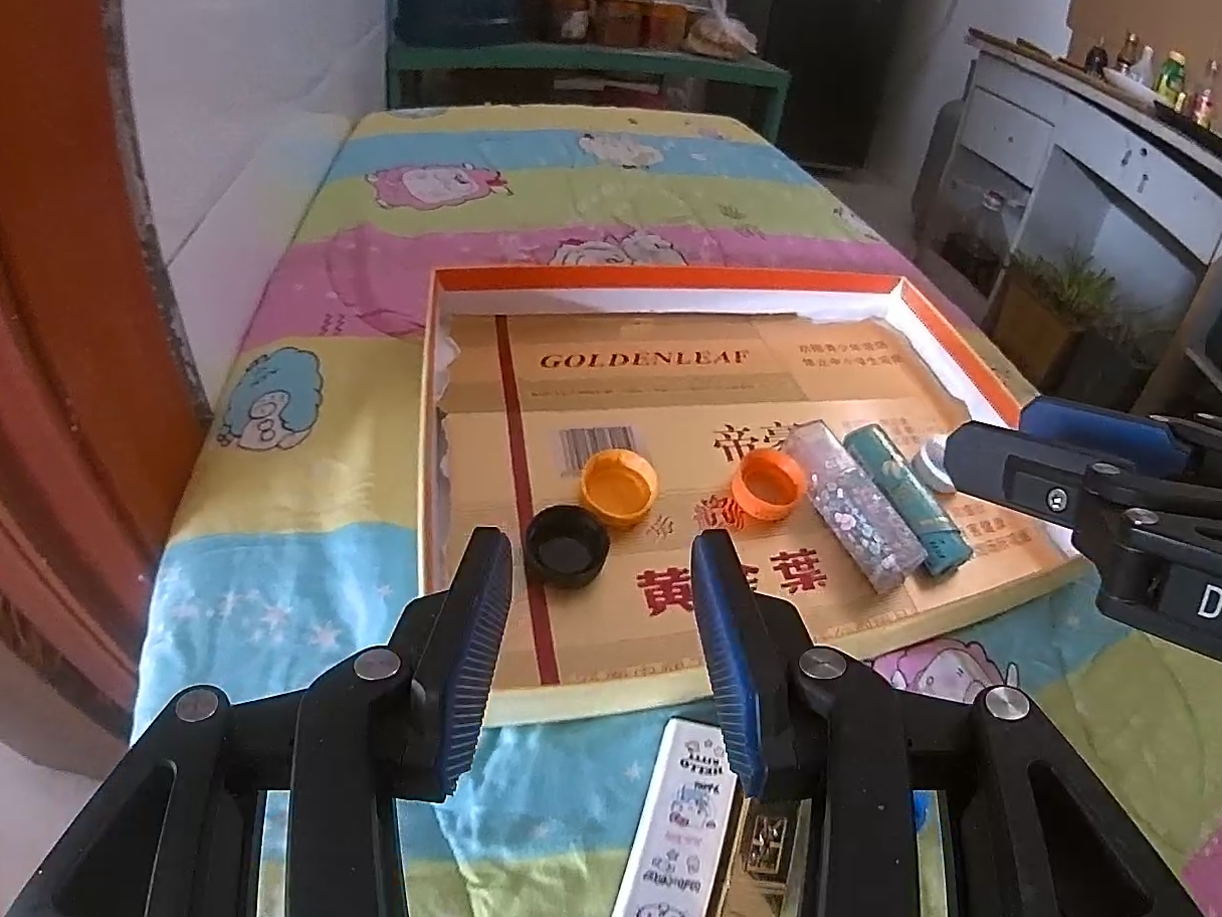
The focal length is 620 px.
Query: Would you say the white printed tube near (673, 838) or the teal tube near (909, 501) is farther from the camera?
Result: the teal tube
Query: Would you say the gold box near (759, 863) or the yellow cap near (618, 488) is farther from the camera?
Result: the yellow cap
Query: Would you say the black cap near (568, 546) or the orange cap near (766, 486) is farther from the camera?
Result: the orange cap
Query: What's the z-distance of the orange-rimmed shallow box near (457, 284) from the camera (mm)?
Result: 322 millimetres
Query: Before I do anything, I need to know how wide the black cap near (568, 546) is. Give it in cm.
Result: 3.0 centimetres
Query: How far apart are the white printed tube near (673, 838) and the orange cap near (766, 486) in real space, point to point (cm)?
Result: 15.3 centimetres
